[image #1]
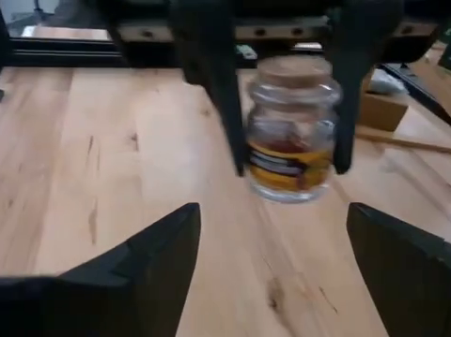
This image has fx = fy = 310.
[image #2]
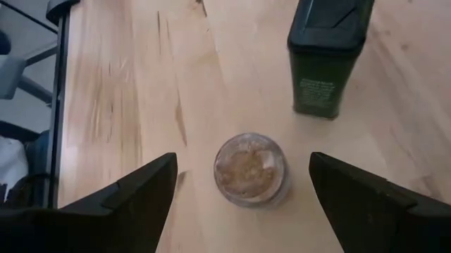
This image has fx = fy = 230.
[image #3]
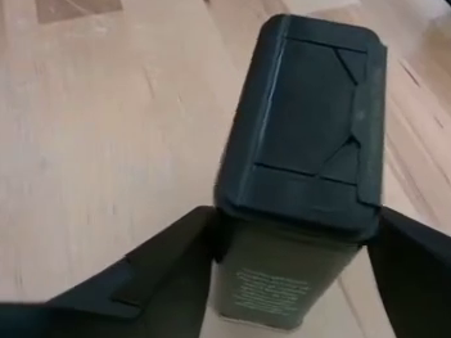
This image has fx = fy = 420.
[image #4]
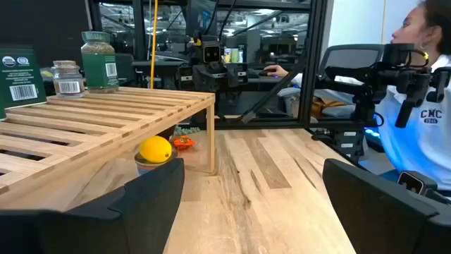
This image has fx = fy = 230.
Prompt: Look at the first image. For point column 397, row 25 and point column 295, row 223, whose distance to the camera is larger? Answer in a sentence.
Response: Between point column 295, row 223 and point column 397, row 25, the one that lies farther from the camera is point column 295, row 223.

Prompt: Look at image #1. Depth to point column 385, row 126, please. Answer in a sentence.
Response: From the lens, point column 385, row 126 is about 46.8 centimetres away.

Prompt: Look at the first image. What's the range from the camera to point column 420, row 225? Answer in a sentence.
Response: The depth of point column 420, row 225 is 33.2 centimetres.

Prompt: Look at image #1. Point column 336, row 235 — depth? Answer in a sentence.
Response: The camera depth at point column 336, row 235 is 31.0 centimetres.

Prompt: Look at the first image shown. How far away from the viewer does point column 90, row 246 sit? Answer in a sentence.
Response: Judging by eye, point column 90, row 246 is 27.6 centimetres from the camera.

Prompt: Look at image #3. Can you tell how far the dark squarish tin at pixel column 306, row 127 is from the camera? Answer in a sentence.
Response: The camera is separated from the dark squarish tin at pixel column 306, row 127 by 8.2 centimetres.

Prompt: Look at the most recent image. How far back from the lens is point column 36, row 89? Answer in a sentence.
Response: The picture puts point column 36, row 89 at a depth of 32.4 centimetres.

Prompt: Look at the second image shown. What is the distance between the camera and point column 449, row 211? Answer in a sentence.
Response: Relative to the camera, point column 449, row 211 sits at a depth of 5.7 centimetres.

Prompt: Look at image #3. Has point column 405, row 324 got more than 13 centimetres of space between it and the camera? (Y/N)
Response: N

